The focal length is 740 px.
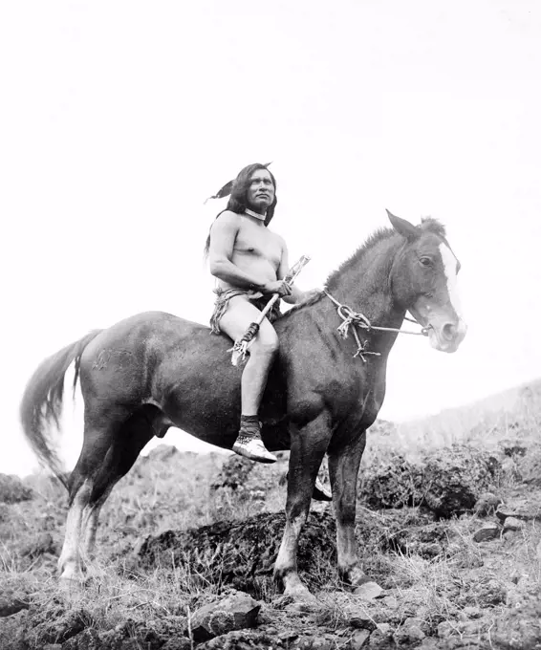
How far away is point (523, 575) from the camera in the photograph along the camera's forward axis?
4.62 meters

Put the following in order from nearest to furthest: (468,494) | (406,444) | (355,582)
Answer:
(355,582)
(468,494)
(406,444)

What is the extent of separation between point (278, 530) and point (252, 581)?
567 millimetres

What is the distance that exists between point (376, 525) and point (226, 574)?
1458mm

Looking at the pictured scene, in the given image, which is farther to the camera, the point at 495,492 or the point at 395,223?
the point at 495,492

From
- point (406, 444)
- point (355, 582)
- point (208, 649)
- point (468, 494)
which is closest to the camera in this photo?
point (208, 649)

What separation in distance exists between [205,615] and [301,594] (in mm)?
968

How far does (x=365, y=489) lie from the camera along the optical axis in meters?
7.49

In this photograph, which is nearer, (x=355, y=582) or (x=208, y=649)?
(x=208, y=649)

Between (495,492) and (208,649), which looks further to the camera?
(495,492)

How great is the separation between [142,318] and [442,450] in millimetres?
3720

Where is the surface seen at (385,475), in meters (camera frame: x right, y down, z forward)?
(1.16, 1.51, 7.45)

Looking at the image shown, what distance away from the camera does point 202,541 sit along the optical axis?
254 inches

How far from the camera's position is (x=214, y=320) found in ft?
20.0

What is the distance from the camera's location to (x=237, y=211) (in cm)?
629

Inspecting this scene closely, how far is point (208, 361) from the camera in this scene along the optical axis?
19.7ft

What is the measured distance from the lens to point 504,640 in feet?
12.2

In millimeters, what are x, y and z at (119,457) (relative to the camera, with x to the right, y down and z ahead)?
(-1354, 1183, 6633)

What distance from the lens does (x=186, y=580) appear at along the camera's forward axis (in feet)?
19.5

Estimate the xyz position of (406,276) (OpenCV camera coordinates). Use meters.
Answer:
(1.03, -0.36, 5.59)

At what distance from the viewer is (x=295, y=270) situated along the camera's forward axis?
6.22 metres

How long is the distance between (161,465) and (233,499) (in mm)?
2961

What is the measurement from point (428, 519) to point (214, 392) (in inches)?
97.5
